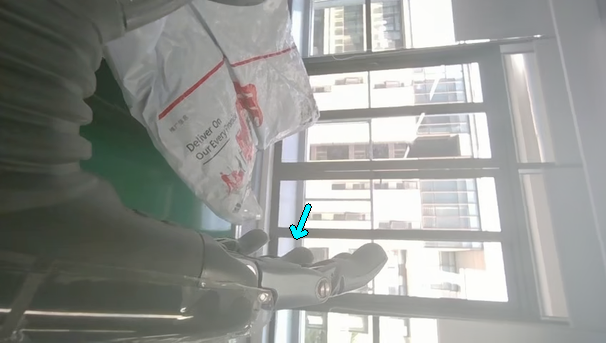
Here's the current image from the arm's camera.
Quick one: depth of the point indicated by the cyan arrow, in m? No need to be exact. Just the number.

2.4

